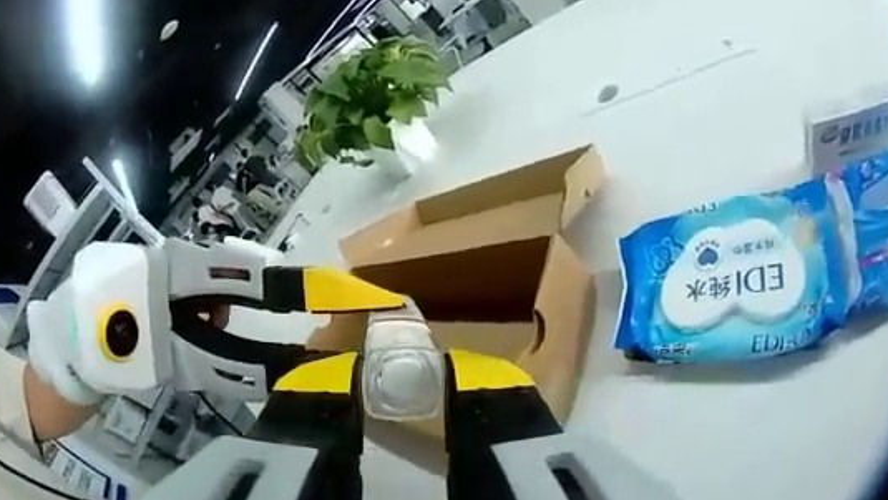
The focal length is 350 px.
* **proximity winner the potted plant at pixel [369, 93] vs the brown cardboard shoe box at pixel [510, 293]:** The brown cardboard shoe box.
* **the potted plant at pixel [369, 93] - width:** 24.9 cm.
